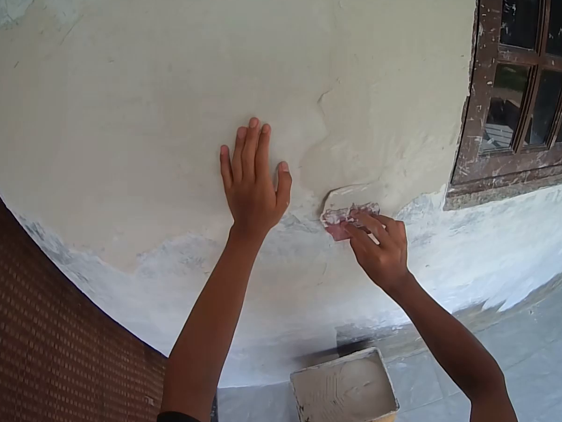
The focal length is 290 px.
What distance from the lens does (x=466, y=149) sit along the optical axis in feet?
1.472

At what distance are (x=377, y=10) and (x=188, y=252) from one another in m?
0.514

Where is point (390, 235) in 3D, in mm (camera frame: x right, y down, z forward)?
(169, 39, 422)

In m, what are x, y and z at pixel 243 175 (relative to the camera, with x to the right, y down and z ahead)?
(-0.052, -0.048, 0.389)

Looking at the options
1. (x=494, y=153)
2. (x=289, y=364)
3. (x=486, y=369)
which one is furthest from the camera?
(x=289, y=364)

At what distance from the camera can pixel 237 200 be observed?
1.373 feet

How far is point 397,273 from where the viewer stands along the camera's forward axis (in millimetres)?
418

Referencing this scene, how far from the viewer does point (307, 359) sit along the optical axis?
108.9 centimetres

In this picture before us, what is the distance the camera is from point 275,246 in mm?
544

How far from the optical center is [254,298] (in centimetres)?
66.9

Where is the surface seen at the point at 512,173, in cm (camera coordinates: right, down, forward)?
(52.9, -8.1, 49.8)

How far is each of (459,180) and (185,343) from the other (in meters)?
0.574

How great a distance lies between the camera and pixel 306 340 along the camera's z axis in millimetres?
913

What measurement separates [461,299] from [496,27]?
0.905 meters

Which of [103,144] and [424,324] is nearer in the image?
[103,144]

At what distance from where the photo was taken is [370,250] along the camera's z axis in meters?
0.431

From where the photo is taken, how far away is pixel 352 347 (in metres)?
1.037

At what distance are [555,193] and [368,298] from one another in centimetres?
62.8

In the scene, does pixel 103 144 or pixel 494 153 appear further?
pixel 494 153

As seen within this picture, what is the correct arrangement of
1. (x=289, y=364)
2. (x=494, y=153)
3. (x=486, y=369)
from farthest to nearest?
(x=289, y=364)
(x=494, y=153)
(x=486, y=369)

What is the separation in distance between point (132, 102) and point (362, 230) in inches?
15.35

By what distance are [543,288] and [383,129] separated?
162.7 cm
